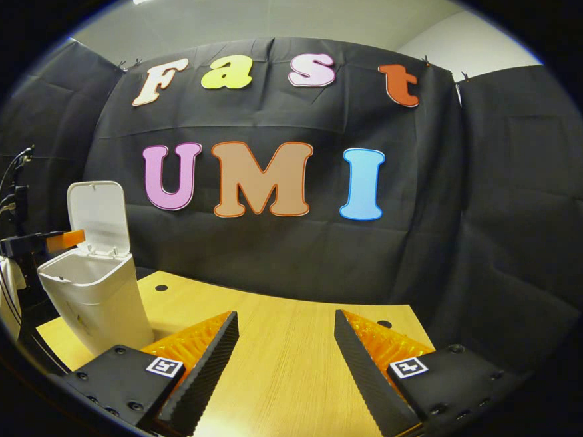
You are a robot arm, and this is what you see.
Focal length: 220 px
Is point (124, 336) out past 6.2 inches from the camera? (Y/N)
Y
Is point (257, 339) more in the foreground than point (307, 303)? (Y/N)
Y
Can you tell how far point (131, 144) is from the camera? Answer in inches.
approximately 27.4 inches
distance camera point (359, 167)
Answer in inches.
approximately 29.8 inches
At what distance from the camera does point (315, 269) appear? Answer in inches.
approximately 31.1 inches
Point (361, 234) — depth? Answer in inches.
approximately 30.4 inches
